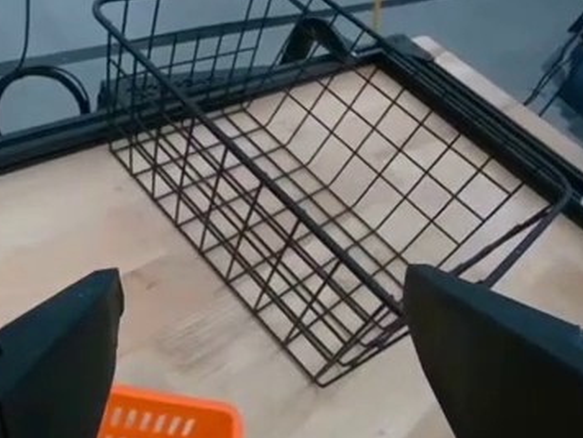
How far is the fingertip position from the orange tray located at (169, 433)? ~17.8 centimeters
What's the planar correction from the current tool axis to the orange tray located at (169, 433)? 3.3 centimeters to the left and 14.2 centimeters down
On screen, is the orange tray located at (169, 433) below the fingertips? yes
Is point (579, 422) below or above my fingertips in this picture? below
